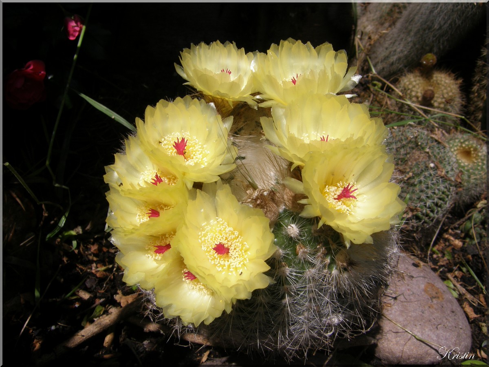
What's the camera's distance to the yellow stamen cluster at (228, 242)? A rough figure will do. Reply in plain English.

The camera is 182mm from the yellow stamen cluster at (228, 242).

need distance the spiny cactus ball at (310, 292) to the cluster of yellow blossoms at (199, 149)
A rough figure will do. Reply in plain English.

Around 82mm.

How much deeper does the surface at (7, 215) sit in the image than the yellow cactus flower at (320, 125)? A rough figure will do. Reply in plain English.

99mm more distance.

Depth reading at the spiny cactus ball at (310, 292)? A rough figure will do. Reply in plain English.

That's 207mm.

